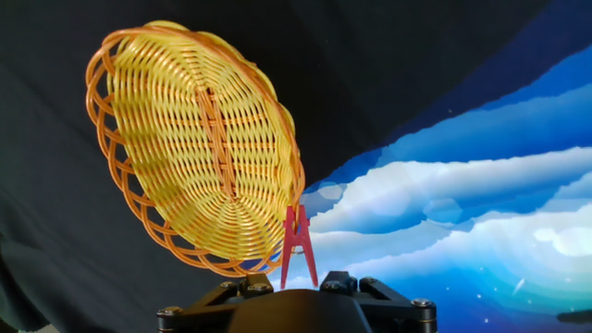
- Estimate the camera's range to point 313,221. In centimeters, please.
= 34.6
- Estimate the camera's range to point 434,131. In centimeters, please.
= 26.2
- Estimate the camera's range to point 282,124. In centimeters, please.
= 25.1
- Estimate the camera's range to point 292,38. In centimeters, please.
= 24.8
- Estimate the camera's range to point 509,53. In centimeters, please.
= 21.9
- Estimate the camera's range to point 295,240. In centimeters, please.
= 28.2
